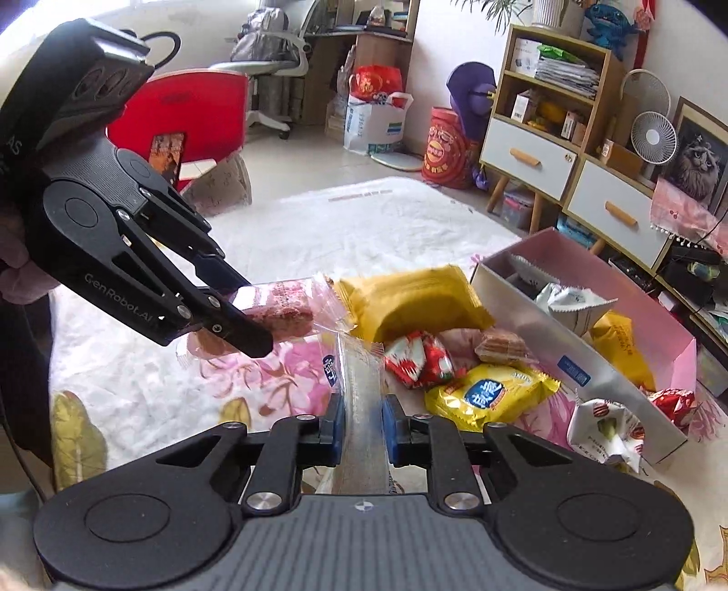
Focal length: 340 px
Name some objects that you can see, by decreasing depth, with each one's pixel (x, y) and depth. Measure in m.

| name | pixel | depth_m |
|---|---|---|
| white shopping bag | [370, 128] | 1.555 |
| wooden storage cabinet | [543, 164] | 0.972 |
| wooden storage cabinet | [619, 212] | 0.819 |
| red chair | [209, 106] | 0.458 |
| yellow snack packet | [612, 336] | 0.260 |
| yellow snack packet | [385, 308] | 0.239 |
| red wrapped candy | [418, 359] | 0.229 |
| yellow snack packet | [487, 393] | 0.215 |

